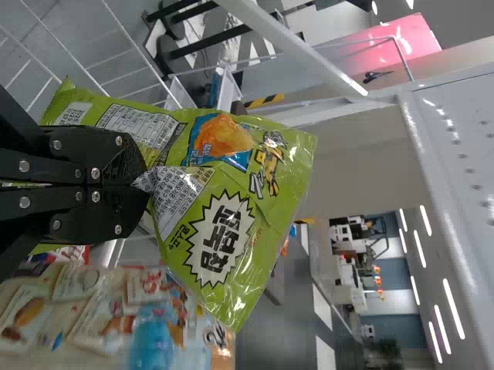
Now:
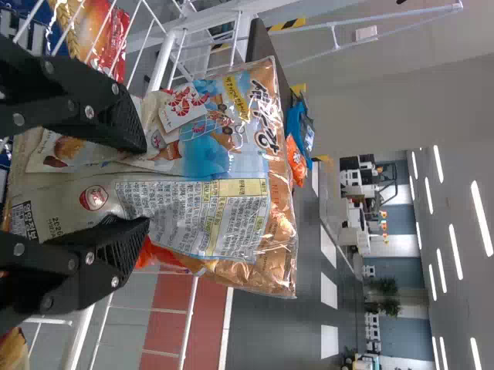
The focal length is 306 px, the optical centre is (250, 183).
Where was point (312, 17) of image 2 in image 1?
[289, 92]
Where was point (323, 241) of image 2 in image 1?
[316, 301]
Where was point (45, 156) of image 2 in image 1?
[4, 330]
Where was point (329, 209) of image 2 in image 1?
[321, 267]
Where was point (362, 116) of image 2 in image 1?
[341, 181]
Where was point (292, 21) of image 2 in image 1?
[272, 96]
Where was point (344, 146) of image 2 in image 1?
[327, 208]
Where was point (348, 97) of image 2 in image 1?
[326, 164]
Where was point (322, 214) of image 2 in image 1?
[313, 273]
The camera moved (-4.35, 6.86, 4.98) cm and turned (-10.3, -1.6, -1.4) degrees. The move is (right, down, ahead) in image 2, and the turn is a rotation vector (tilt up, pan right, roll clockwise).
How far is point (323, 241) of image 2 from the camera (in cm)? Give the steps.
Same point in image 1: (316, 301)
Lens distortion: small
Without the rotation = (316, 301) rotated by (10.3, 1.6, 1.4) degrees = (319, 243)
Parallax in x = 319 − 323 = -4 px, too small to triangulate
Depth by eye ≈ 528.7 cm
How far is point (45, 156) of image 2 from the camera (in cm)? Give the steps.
Same point in image 1: (4, 330)
Lens distortion: small
Without the rotation = (4, 330) rotated by (10.3, 1.6, 1.4) degrees = (30, 260)
Parallax in y = 260 − 156 = 104 px
Pixels from centre = 260 − 183 = 77 px
Depth = (focal length × move down − pixels from centre × move ahead) / parallax = (306 × 6.86 − 77 × 4.98) / 104 = (2099.16 − 383.46) / 104 = 1715.7 / 104 = 16.5 cm
